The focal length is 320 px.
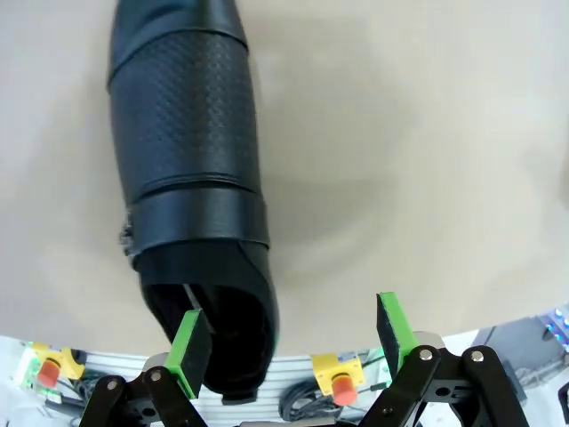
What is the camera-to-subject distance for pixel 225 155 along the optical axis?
0.456 ft

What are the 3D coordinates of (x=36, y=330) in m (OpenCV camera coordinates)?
(-0.277, 0.124, 0.265)

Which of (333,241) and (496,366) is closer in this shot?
(496,366)

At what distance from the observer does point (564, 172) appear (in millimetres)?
245

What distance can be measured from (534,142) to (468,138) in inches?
3.35

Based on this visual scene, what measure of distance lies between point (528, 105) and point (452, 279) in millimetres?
180

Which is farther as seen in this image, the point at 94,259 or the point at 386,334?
the point at 94,259

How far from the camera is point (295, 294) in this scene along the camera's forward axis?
26.9cm

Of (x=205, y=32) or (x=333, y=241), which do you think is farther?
(x=333, y=241)

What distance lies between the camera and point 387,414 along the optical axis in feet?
0.233

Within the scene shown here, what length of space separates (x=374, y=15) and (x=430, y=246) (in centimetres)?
19.2

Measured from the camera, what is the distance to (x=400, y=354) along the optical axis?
96mm

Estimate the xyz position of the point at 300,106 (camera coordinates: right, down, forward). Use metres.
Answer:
(0.009, -0.071, 0.198)

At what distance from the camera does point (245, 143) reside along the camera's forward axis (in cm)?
14.8

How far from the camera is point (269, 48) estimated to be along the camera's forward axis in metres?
0.178

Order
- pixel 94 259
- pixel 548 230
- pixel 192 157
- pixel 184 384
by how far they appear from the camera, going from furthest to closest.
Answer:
pixel 548 230 > pixel 94 259 > pixel 192 157 > pixel 184 384

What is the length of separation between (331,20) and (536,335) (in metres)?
2.983

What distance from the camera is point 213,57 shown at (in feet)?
0.452

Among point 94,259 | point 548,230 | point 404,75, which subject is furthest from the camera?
point 548,230

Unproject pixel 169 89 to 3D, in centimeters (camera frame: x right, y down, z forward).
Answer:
(-5.4, -5.9, 13.5)

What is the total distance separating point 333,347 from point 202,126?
259 millimetres

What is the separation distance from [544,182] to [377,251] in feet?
0.634

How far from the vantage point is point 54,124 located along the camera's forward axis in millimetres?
178
